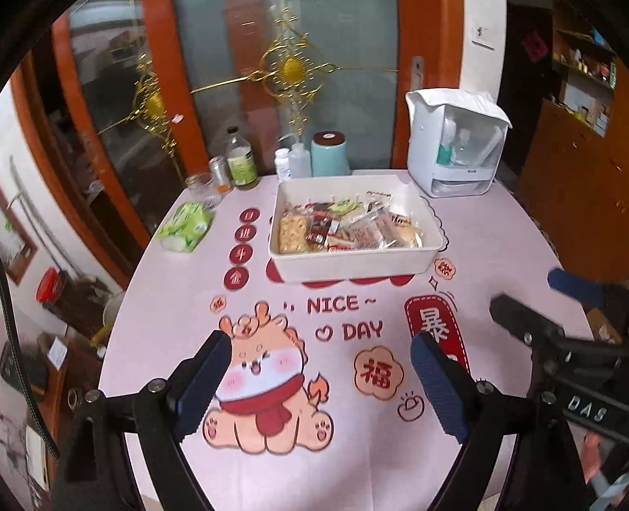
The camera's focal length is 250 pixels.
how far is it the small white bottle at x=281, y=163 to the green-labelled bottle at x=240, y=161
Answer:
11.4 centimetres
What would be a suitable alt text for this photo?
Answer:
A robot gripper faces a table with a cartoon-printed pink cover, holding a tray of packaged snacks and several bottles.
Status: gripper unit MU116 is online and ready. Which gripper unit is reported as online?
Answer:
The unit reported as online is MU116.
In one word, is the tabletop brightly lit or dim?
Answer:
Bright
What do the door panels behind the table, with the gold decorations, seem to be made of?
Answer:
Glass in wooden frames
